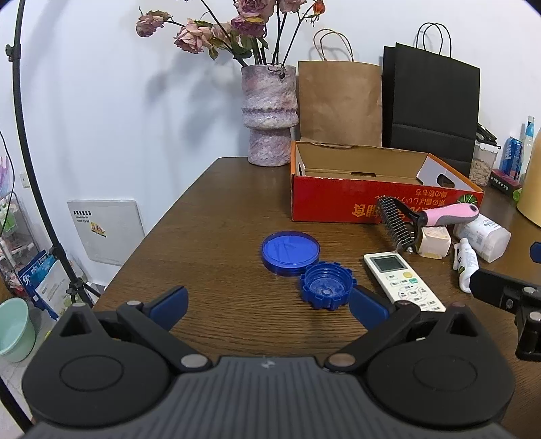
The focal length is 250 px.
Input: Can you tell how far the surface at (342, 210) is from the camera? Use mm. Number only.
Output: 346
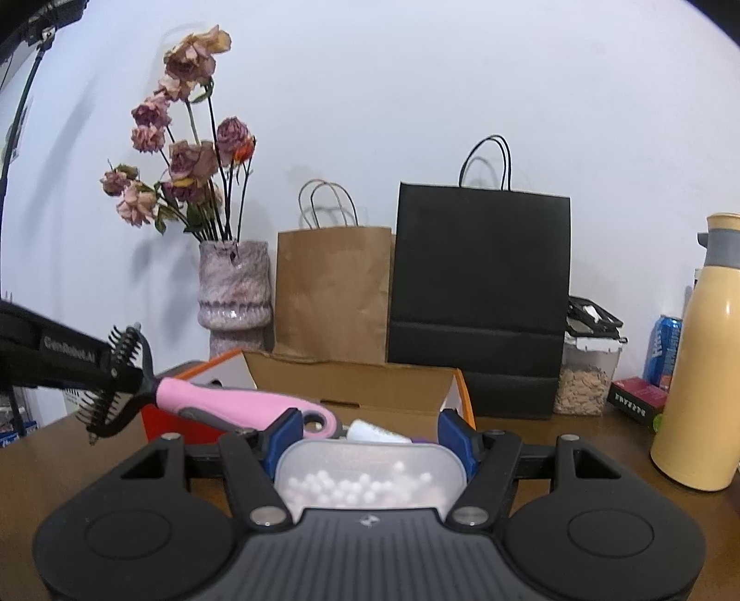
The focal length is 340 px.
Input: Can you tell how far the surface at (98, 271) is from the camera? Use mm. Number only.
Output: 736
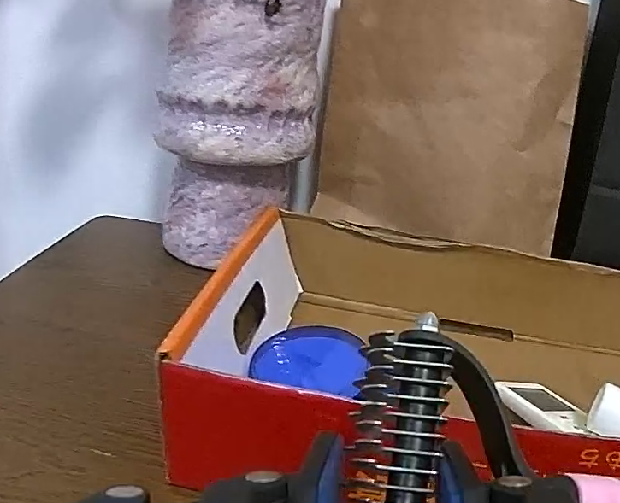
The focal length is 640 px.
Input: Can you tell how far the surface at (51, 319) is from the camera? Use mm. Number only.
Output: 419
